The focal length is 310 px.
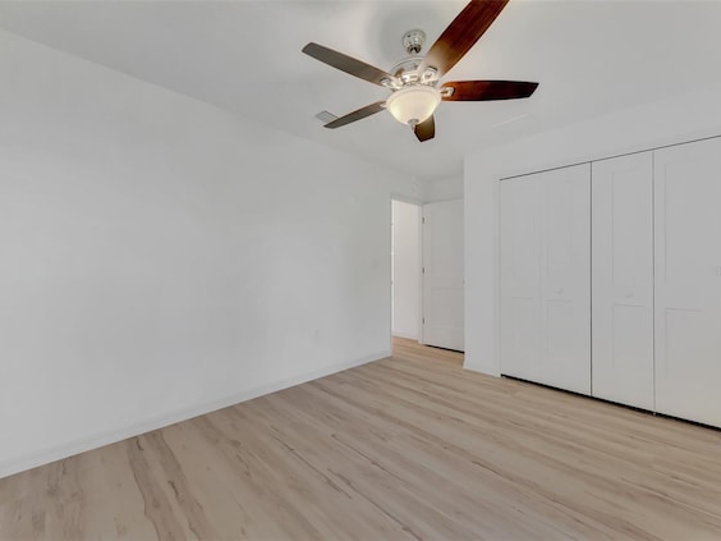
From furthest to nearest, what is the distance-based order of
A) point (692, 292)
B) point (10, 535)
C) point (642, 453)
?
point (692, 292)
point (642, 453)
point (10, 535)

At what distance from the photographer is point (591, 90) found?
2.41m

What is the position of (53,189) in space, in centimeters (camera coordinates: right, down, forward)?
(-192, -50, 185)

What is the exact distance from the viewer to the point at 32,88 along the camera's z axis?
180 centimetres

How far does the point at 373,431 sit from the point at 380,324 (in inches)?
74.0

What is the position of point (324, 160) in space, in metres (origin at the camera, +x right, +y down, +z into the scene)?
(-0.42, -1.23, 3.43)

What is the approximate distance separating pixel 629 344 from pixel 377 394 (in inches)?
87.2

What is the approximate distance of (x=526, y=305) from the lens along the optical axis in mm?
3297

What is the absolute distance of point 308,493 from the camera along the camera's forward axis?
1654 mm

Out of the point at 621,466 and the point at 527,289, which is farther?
the point at 527,289

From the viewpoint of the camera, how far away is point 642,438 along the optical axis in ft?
7.43

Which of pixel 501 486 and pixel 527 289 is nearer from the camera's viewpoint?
pixel 501 486

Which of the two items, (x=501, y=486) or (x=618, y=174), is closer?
(x=501, y=486)

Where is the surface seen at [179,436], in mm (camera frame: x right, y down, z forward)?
(-1306, 1195, 2164)

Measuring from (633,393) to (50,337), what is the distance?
4.36 meters

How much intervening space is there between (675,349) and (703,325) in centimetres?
26

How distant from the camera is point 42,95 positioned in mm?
1834

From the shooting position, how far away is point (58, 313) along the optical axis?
186cm

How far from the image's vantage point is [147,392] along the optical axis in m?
2.21

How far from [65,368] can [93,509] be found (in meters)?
0.87

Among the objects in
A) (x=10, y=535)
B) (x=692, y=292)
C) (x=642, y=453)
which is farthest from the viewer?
(x=692, y=292)

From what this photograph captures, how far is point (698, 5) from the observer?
166cm

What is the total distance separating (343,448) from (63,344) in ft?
6.30
